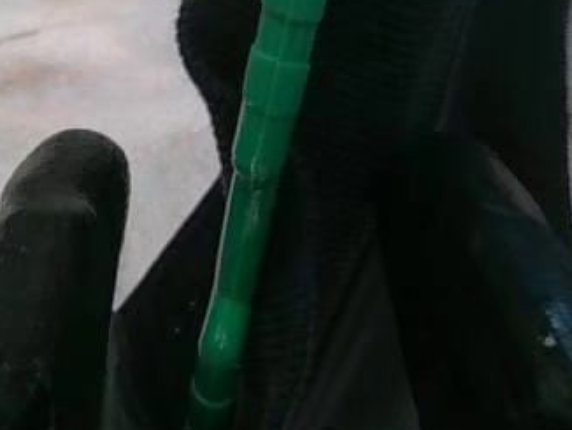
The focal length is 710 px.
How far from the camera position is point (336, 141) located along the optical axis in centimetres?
9.0

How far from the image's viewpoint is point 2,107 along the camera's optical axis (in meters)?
0.776

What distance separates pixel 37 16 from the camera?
80.4cm

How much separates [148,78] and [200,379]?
72.6 centimetres

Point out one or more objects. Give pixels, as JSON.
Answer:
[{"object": "green hanger", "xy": [286, 60]}]

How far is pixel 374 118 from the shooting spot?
0.090 metres

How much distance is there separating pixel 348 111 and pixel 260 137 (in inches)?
0.54

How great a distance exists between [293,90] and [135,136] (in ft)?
2.332

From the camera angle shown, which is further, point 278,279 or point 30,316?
point 278,279

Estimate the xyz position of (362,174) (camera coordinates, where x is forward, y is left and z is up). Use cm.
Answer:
(9.1, -0.9, 0.5)

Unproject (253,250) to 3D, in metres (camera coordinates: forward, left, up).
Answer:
(0.086, 0.004, -0.004)

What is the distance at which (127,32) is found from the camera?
0.798 metres

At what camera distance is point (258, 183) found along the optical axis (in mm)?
84

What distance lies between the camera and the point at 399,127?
0.091 m

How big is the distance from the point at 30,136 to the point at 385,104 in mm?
745

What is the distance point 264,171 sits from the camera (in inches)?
3.30
